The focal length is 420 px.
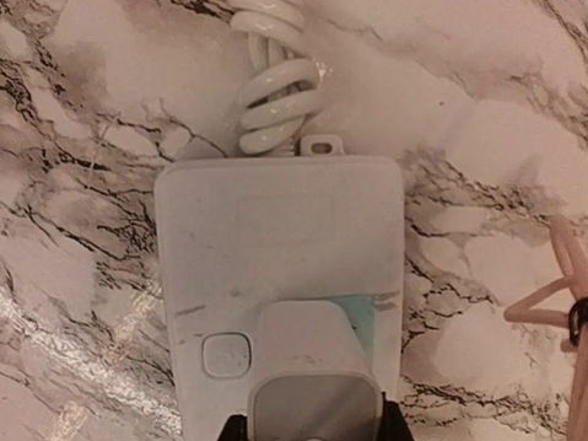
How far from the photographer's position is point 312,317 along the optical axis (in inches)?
4.32

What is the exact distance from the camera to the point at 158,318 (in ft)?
0.506

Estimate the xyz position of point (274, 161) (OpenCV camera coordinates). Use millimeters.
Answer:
(-6, -18, 126)

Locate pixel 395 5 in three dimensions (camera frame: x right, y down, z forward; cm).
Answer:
(4.2, -8.8, 15.6)

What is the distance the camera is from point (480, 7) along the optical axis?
0.163 m

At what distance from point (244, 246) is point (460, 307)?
106 millimetres

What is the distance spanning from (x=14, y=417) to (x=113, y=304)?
79mm

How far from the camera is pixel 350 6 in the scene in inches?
6.04

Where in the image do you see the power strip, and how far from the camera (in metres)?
(280, 221), 0.127 metres

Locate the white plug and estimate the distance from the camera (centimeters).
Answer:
(314,399), 7.7 centimeters

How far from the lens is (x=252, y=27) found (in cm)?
12.5

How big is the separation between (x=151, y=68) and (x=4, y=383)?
14.7cm

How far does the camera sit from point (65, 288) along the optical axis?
147 mm

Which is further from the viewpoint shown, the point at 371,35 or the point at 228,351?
the point at 371,35

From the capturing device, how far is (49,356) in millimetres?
148

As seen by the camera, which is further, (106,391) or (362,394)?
(106,391)

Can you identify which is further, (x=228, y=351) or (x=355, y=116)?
(x=355, y=116)

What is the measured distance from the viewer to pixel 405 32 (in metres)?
0.158

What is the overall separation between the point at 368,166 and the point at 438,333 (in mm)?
91
